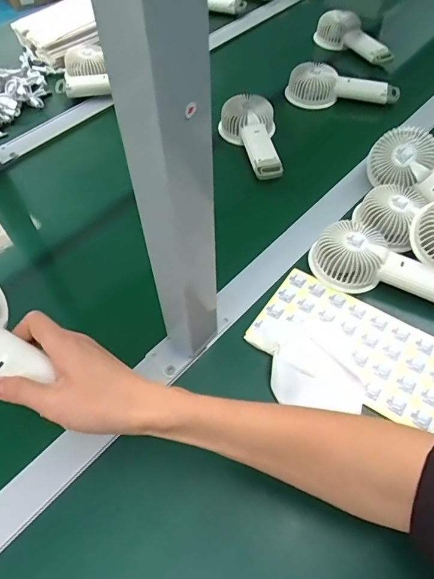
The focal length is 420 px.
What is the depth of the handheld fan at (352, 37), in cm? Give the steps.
Edges: (314, 33), (393, 58)
True span ≈ 16.1 cm
Span in the image = √((393 − 314)² + (58 − 33)²) = 83 px
Distance from the camera = focal length × true span / span in the image = 420 × 16.1 / 83 = 81.5 cm
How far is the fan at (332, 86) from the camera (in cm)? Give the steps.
Edges: (284, 89), (399, 89)
True span ≈ 19.7 cm
Span in the image = 399 − 284 = 115 px
Distance from the camera = focal length × true span / span in the image = 420 × 19.7 / 115 = 71.9 cm
